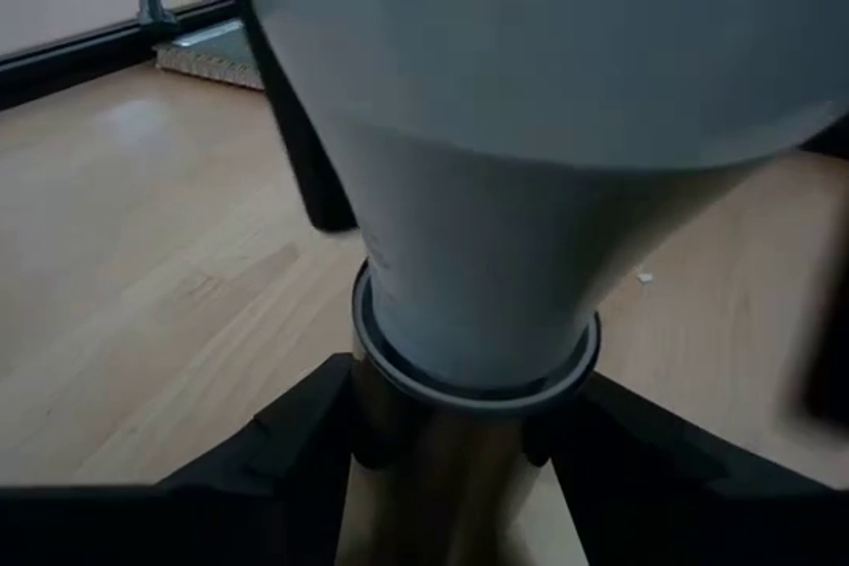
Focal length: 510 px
Operator: If the brass socket at <439, 463> and the white frosted lightbulb at <477, 235> swapped places, would the brass socket at <439, 463> look smaller to the camera afterward?
Robot: No.
Operator: Does the brass socket at <439, 463> fall short of being as far from the camera as the white frosted lightbulb at <477, 235>?
Robot: No.
